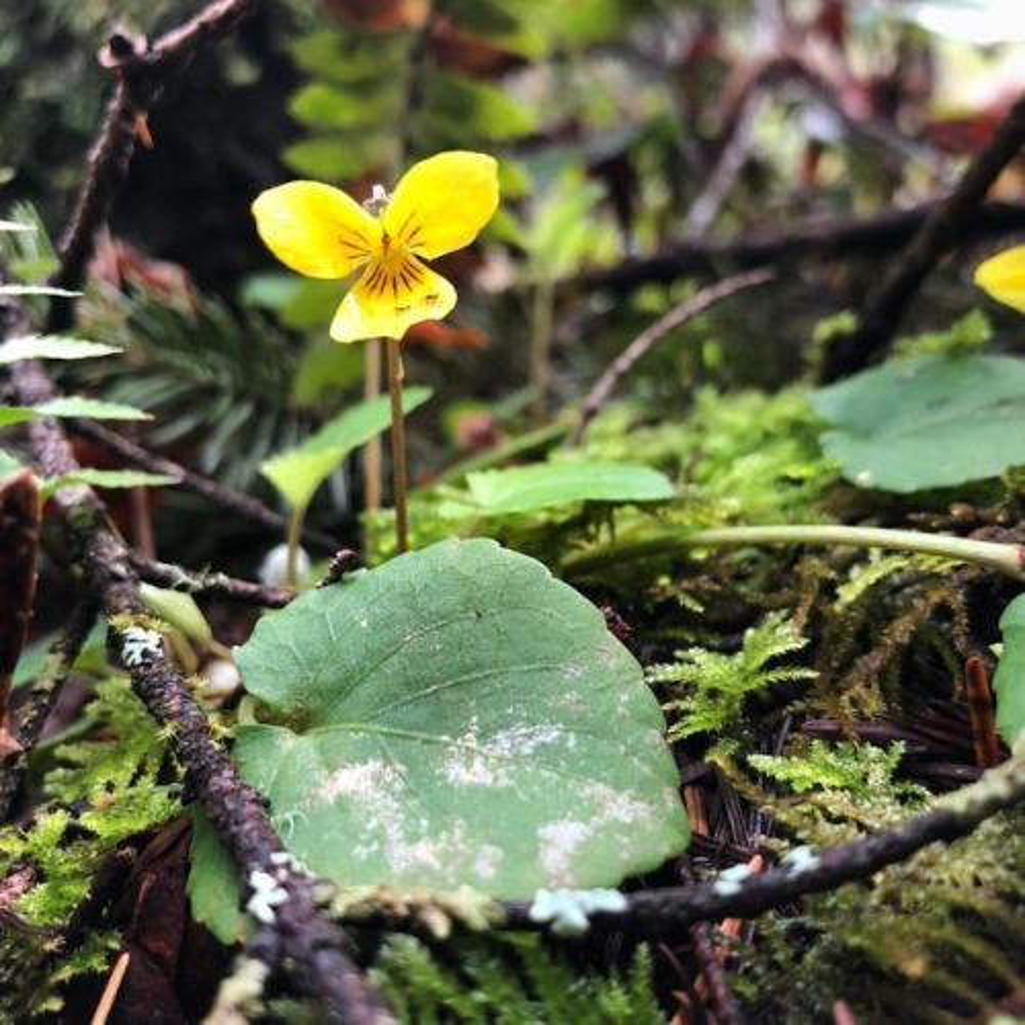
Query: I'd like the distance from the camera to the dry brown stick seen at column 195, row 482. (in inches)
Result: 6.7 in
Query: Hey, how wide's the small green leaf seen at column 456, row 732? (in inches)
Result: 1.4 in
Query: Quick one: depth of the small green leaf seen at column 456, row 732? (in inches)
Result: 4.7 in
